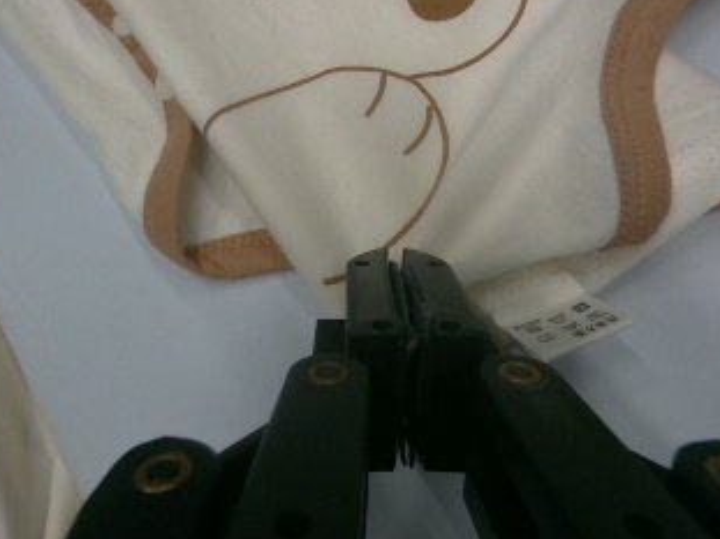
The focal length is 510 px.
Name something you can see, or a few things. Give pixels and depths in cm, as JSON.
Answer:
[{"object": "white care label", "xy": [561, 325], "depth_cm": 8.4}]

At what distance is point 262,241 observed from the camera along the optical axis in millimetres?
119

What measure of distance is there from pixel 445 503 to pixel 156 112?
116 mm

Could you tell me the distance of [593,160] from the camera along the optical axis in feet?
0.38

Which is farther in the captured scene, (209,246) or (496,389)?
(209,246)

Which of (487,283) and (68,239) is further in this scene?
(68,239)

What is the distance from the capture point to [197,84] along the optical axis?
0.13 meters

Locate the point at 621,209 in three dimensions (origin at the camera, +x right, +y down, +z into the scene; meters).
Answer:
(0.056, -0.013, 0.110)

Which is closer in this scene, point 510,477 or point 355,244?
point 510,477

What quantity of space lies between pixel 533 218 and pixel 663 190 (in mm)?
38

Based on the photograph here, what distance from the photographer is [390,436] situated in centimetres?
7.9

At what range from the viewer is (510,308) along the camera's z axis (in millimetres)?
90

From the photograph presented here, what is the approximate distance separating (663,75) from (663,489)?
4.18 inches

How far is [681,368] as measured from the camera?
10.8 cm

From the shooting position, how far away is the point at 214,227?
11.9 cm

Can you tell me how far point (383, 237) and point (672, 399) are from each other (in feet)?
0.23

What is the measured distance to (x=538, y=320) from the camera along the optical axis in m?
0.09

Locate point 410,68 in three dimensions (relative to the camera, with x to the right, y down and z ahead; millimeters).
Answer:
(13, -54, 134)
